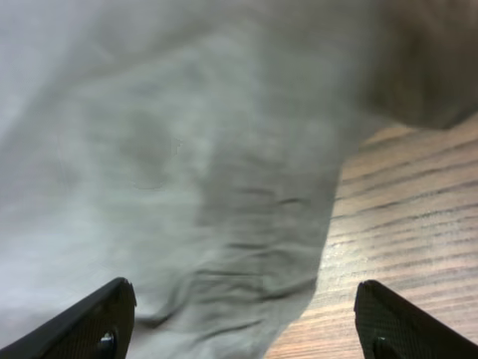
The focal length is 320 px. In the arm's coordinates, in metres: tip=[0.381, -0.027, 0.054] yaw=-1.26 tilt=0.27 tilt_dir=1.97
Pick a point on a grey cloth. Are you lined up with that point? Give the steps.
Grey cloth: pixel (152, 179)
Spot straight below the gripper: (281, 195)
Error right in the image ≈ -0.068 m
Error up in the image ≈ -0.002 m
Image right, in the arm's axes = (cos(yaw), sin(yaw)) = (cos(-1.26), sin(-1.26)) = (0.306, -0.952)
Image up, in the arm's axes = (-sin(yaw), cos(yaw)) = (0.952, 0.306)
Move = error right × image right + error up × image up = -0.068 × (0.306, -0.952) + (-0.002) × (0.952, 0.306) = (-0.023, 0.064) m
Goal = tip + move = (0.381, -0.027) + (-0.023, 0.064) = (0.358, 0.037) m
Distance to move = √((-0.023)² + 0.064²) = 0.068 m
Lined up (within 0.02 m)? 0.068 ≥ 0.02, so no
